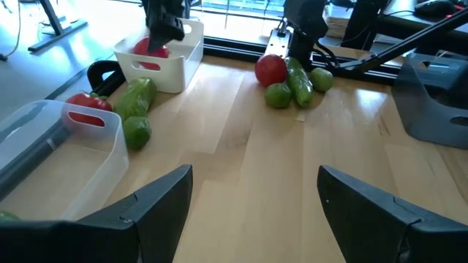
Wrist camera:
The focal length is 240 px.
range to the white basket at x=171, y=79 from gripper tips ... 388 mm
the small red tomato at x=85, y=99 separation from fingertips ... 349 mm
